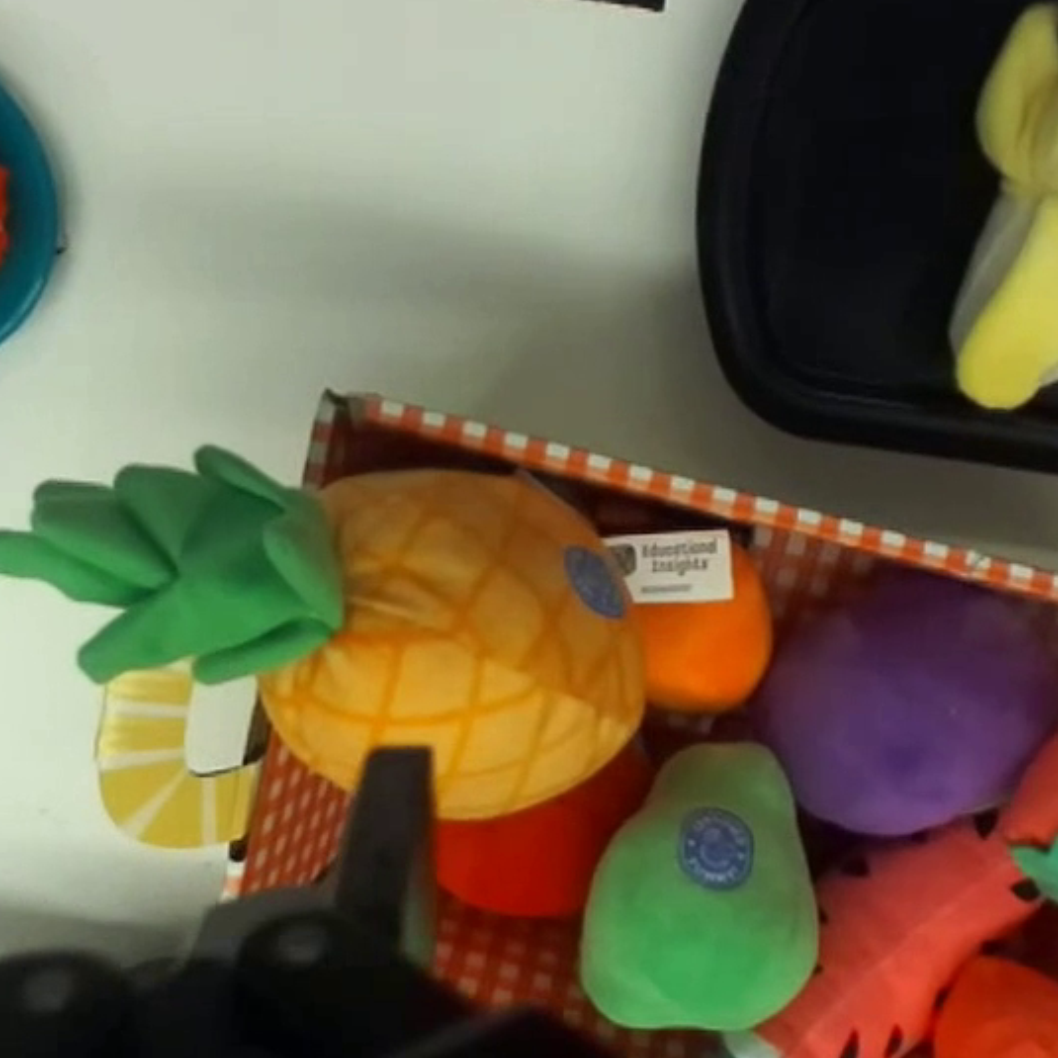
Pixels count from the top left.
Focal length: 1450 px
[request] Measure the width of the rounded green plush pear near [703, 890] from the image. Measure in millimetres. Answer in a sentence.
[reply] A grasp on the rounded green plush pear near [703, 890] requires a jaw opening of about 58 millimetres.
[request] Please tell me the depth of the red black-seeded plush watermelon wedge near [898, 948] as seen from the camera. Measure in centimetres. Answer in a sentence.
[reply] The distance from the camera to the red black-seeded plush watermelon wedge near [898, 948] is 41.0 centimetres.
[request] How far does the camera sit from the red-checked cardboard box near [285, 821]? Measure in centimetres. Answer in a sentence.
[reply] The red-checked cardboard box near [285, 821] has a depth from the camera of 41.4 centimetres.
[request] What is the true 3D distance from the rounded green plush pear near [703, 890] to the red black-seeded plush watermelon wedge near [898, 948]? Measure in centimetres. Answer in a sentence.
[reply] The straight-line distance between the rounded green plush pear near [703, 890] and the red black-seeded plush watermelon wedge near [898, 948] is 7.7 centimetres.
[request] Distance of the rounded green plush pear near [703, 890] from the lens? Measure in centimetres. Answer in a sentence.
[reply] The estimated depth of the rounded green plush pear near [703, 890] from the camera is 36.9 centimetres.
